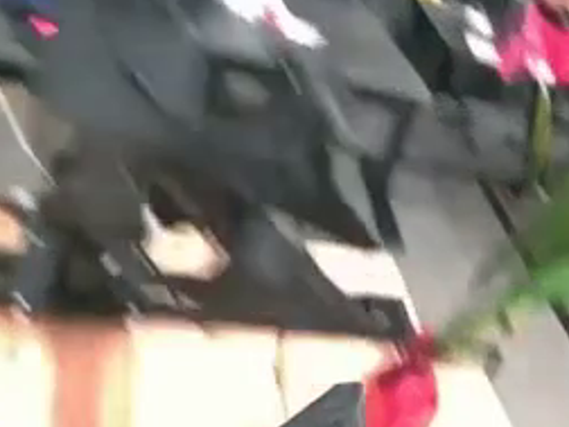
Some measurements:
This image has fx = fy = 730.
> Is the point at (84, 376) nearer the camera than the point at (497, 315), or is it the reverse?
The point at (497, 315) is closest.
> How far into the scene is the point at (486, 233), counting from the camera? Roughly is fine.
307 cm.
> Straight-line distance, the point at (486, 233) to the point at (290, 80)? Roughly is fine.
roughly 283 cm
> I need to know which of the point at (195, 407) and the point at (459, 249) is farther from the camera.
Probably the point at (459, 249).
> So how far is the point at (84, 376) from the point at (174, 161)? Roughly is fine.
Roughly 43 cm in a straight line.
